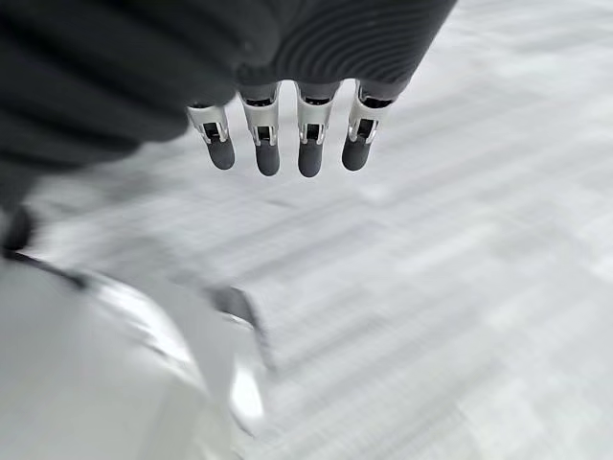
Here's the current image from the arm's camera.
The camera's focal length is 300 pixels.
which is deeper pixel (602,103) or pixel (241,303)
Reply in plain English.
I'd go with pixel (602,103).
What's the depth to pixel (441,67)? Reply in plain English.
Roughly 29.3 inches.
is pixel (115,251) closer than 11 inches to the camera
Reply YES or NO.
NO.
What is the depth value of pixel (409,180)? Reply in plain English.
About 26.1 inches from the camera.
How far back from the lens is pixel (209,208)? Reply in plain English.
21.6 inches from the camera.
